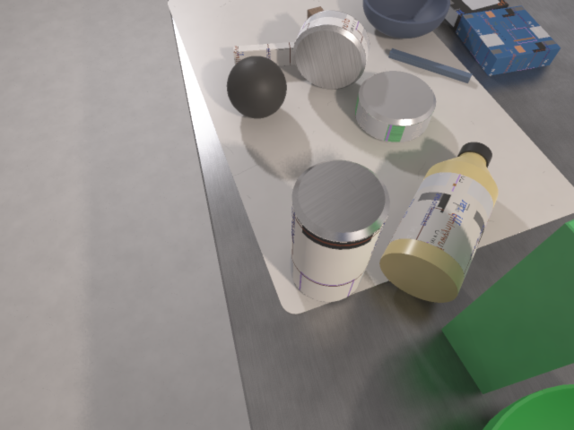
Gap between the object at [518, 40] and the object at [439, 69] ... 2.6 cm
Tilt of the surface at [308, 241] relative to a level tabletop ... 90°
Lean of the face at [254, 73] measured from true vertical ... 68°
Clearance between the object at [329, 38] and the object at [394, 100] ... 0.8 cm
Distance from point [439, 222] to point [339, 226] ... 11.1 cm
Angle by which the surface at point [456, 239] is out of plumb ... 69°
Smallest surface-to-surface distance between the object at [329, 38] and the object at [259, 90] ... 2.8 cm
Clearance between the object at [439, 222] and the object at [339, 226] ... 1.0 cm
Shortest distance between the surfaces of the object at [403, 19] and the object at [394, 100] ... 7.9 cm
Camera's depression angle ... 59°
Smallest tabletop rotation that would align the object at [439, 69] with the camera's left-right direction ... 28°
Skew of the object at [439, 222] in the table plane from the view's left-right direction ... 59°
